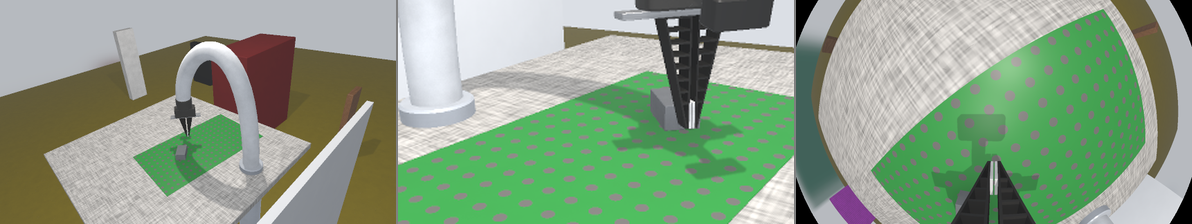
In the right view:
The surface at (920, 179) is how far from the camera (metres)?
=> 0.151
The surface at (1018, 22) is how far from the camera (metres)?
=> 0.120
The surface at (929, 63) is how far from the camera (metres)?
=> 0.128
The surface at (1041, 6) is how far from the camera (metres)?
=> 0.115
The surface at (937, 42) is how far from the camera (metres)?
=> 0.125
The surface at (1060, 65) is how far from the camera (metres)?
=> 0.126
